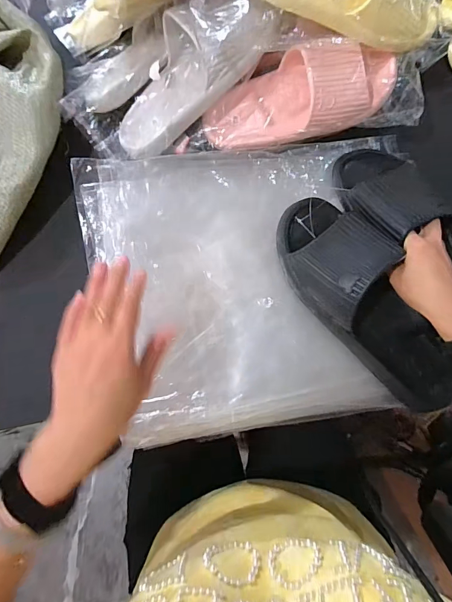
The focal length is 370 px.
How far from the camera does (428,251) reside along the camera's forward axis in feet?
1.229

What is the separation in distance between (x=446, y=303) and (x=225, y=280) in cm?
23.0

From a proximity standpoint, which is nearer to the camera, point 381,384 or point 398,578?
point 398,578

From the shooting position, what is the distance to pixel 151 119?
485 mm

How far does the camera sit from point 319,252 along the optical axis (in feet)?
1.332

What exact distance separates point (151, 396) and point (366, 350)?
238 millimetres

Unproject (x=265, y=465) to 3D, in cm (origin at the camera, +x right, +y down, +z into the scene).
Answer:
(6.9, 28.5, 66.5)

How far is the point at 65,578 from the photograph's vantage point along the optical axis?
110.4cm

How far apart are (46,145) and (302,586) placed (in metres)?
0.517

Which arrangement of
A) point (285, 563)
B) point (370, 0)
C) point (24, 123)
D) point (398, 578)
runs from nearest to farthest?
point (398, 578) < point (285, 563) < point (370, 0) < point (24, 123)

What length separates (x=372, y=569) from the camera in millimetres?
262

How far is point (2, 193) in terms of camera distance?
44.2 cm

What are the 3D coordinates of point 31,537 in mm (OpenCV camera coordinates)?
(-148, 180, 301)

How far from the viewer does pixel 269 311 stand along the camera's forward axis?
0.427 m

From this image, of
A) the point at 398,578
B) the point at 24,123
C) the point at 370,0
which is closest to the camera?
the point at 398,578

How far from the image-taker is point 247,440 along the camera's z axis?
26.76 inches

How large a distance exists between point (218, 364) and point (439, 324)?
0.228 metres

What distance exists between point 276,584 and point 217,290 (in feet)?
0.873

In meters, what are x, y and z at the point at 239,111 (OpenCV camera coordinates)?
(0.018, -0.255, 0.485)

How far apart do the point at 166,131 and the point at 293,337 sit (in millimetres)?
296

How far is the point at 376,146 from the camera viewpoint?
0.477 metres

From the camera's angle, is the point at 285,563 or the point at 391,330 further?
the point at 391,330
